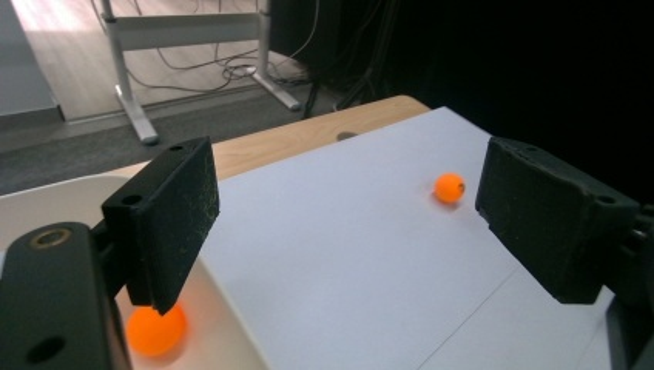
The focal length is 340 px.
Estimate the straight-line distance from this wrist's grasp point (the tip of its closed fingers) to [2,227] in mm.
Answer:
203

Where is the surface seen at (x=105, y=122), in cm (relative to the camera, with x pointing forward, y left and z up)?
(153.3, 102.0, 28.9)

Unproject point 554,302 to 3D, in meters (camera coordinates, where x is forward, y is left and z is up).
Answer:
(0.373, -0.256, -0.133)

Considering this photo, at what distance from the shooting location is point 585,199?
0.224 feet

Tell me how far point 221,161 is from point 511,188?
44.8cm

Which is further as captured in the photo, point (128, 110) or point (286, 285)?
point (128, 110)

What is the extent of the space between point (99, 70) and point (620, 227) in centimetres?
234.6

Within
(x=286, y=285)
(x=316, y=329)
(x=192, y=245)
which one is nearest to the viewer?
(x=192, y=245)

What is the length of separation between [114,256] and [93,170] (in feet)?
4.954

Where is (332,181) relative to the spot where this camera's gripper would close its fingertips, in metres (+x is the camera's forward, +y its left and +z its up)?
(0.354, -0.003, 0.001)

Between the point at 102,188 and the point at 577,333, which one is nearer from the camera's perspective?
the point at 102,188

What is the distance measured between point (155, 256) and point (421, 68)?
163.6 cm

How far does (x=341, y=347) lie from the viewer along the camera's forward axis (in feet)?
0.962

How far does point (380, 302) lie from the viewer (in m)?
0.333

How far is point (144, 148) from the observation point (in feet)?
4.760

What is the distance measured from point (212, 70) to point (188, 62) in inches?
6.71

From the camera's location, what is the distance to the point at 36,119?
4.611ft

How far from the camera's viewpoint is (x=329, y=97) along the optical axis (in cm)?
210.0

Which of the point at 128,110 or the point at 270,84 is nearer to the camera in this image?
the point at 128,110

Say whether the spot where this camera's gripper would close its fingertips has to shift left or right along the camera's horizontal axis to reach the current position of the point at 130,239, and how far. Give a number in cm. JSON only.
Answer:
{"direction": "left", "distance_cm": 4.5}

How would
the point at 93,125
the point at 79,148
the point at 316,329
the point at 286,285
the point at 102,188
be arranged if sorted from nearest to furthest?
the point at 102,188, the point at 316,329, the point at 286,285, the point at 79,148, the point at 93,125

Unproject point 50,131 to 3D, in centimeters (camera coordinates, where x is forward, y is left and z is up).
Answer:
(141.7, 118.1, 22.8)

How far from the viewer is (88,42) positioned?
2107 mm

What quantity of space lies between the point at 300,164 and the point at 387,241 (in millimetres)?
167

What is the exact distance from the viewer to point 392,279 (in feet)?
1.170

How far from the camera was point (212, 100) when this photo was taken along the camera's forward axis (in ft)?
6.053

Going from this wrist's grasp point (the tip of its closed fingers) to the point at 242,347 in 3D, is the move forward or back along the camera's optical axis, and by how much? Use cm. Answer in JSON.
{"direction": "forward", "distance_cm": 4.8}
